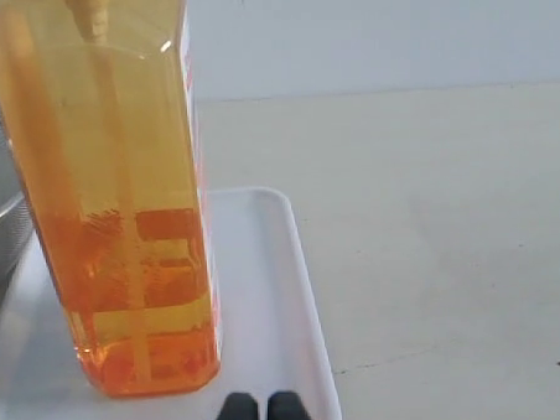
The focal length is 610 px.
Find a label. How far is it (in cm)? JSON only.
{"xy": [185, 31], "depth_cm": 25.8}
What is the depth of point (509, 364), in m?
0.343
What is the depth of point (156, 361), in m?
0.319
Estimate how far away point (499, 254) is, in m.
0.425
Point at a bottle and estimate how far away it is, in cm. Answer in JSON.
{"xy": [91, 74], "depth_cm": 23.1}
